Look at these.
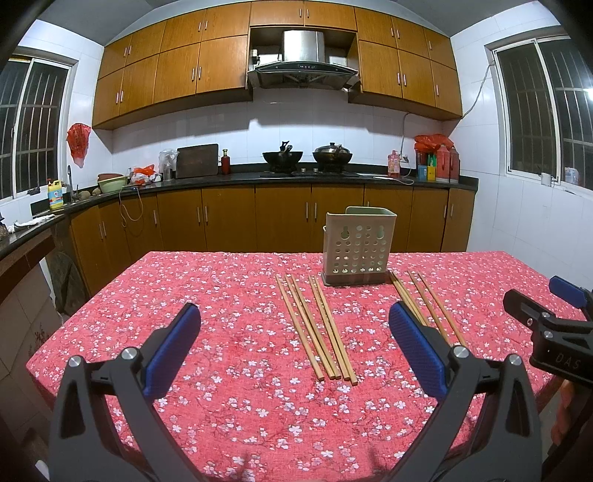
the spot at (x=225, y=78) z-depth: 1.4 metres
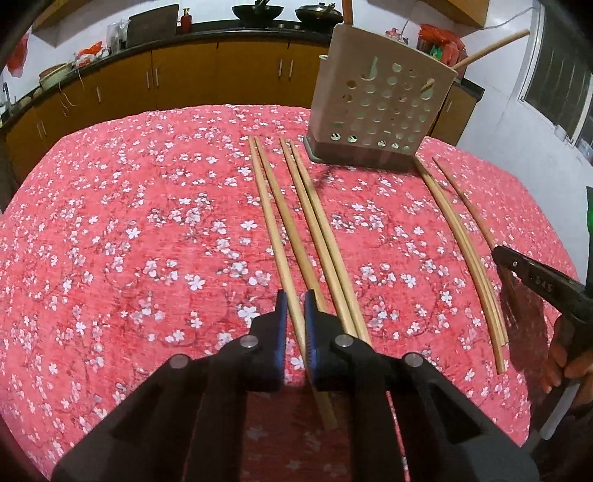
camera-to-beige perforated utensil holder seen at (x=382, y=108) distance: 0.2 metres
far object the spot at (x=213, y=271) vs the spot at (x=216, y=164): The spot at (x=216, y=164)
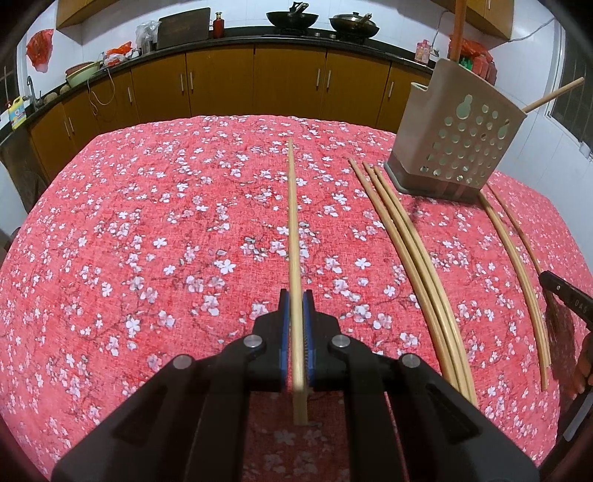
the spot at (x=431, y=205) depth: 0.2 metres
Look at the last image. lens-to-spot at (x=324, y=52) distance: 0.9 metres
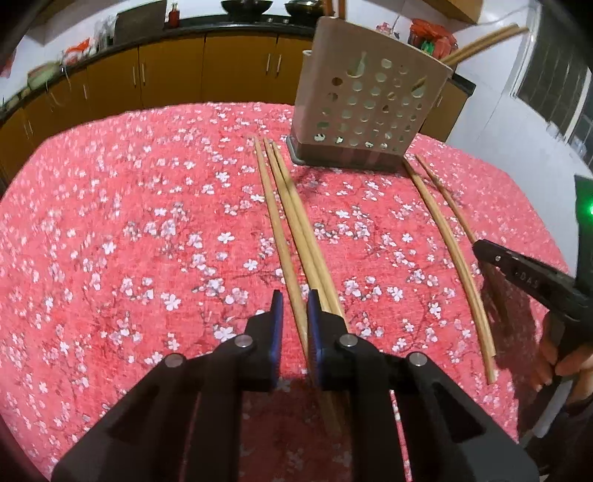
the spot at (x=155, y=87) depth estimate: 0.9 metres
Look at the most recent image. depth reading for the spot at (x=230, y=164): 0.2 metres
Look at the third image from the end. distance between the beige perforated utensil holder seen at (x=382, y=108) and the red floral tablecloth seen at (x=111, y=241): 0.3 metres
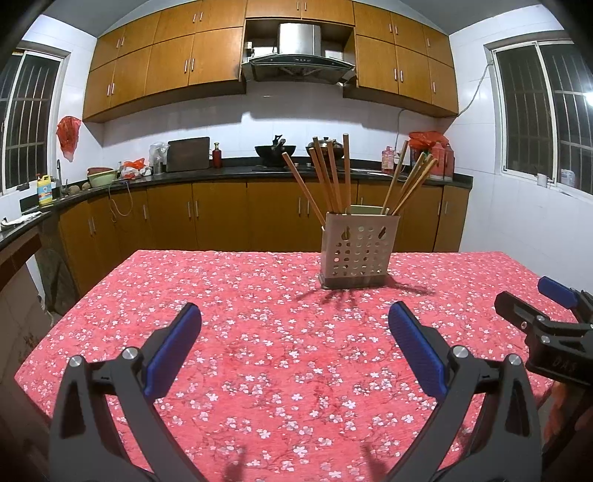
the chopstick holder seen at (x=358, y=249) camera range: 0.4 metres
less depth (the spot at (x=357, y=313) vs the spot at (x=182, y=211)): The spot at (x=357, y=313)
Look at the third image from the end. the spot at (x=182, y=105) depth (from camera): 1.0 metres
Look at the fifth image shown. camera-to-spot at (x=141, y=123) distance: 1.6 metres
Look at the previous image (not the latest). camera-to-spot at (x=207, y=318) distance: 0.1 metres
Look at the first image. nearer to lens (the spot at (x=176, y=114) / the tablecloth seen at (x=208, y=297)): The tablecloth seen at (x=208, y=297)
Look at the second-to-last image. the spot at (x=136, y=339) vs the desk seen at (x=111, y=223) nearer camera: The spot at (x=136, y=339)
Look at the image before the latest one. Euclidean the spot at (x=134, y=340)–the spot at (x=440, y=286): 0.2 metres
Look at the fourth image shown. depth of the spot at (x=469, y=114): 1.2 metres
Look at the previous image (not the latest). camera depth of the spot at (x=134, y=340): 0.1 metres
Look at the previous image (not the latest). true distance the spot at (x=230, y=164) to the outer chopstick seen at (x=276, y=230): 0.1 metres
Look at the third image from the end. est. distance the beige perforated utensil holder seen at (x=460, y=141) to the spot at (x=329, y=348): 0.2 metres
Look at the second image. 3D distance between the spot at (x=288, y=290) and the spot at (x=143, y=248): 0.1 metres
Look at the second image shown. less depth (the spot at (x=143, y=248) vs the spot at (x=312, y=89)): The spot at (x=143, y=248)
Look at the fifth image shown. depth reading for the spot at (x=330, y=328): 0.3 metres
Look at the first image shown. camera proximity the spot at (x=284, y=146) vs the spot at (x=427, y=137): The spot at (x=284, y=146)
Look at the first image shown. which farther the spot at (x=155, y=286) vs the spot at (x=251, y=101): The spot at (x=251, y=101)
